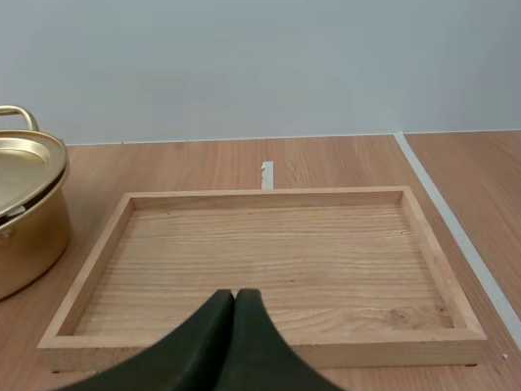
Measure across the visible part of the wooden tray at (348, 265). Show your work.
Physical span ≈ 26.0 cm
Opposite edges: (73, 283), (454, 275)
Apparent span = √((454 - 73)² + (283 - 275)²) = 381 px
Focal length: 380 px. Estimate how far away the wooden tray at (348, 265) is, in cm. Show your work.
Depth = focal length × physical span / apparent span = 380 × 26.0 / 381 = 25.9 cm
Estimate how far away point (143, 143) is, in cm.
48.0
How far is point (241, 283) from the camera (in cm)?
27.1
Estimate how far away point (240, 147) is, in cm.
46.2
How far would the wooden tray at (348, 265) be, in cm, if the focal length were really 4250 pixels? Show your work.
Depth = focal length × physical span / apparent span = 4250 × 26.0 / 381 = 290.0 cm
